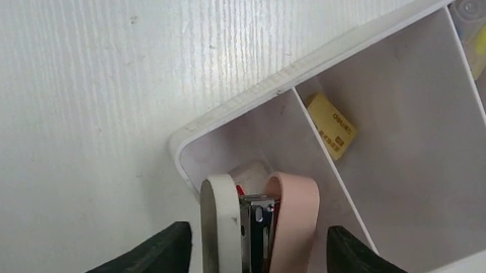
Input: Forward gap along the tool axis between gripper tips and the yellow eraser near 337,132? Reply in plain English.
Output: About 76 millimetres along the axis.
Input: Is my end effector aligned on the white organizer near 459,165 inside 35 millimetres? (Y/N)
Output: N
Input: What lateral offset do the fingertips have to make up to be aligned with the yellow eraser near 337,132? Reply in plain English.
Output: Should be 41 millimetres to the right.
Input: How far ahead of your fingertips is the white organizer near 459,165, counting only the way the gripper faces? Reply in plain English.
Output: 27 millimetres forward.
